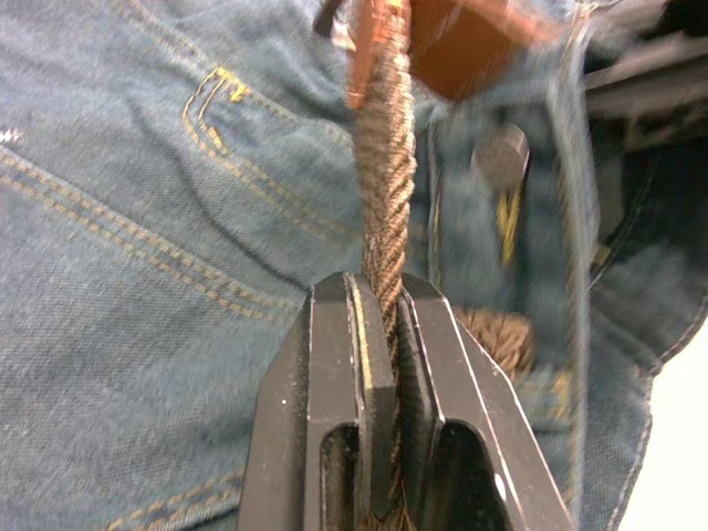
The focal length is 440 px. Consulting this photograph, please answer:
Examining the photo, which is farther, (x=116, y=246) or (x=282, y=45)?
(x=282, y=45)

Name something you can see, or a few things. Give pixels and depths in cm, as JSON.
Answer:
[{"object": "braided belt", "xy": [385, 199], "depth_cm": 8.4}]

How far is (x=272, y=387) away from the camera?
63 millimetres

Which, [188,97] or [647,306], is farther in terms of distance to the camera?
[188,97]

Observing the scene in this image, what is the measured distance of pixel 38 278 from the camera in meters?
0.138

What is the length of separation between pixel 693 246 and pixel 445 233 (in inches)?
3.71

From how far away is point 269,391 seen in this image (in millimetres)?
62

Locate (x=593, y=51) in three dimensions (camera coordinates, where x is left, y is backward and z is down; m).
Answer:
(-0.070, -0.123, -0.061)

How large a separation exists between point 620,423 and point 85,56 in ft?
0.801

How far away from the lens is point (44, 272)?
0.139 meters

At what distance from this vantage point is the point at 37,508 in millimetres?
110

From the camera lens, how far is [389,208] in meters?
0.082

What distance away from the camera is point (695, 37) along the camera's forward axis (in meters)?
0.112

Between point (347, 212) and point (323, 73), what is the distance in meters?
0.077

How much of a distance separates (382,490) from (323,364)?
22 mm

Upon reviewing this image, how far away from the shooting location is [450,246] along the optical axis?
132mm

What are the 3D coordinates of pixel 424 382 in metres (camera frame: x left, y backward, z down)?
(-0.011, -0.063, 0.017)
